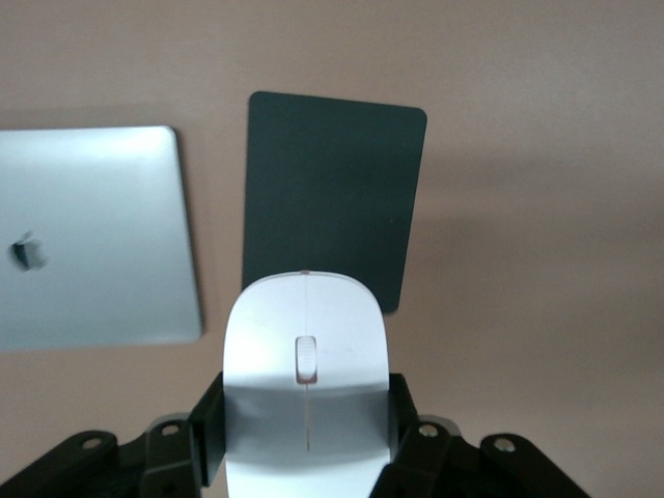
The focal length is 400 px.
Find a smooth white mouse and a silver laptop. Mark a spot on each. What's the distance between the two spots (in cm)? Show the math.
Smooth white mouse: at (307, 370), depth ≈ 14.0 cm
Silver laptop: at (98, 265), depth ≈ 38.6 cm
Offset across the image ≈ 22.2 cm
Depth offset = 38.6 − 14.0 = 24.6 cm
Straight-line distance = √(offset across the image² + depth offset²) = √(22.2² + 24.6²) = 33.1 cm
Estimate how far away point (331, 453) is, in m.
0.140
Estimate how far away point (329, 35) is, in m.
0.348
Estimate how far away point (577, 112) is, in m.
0.381
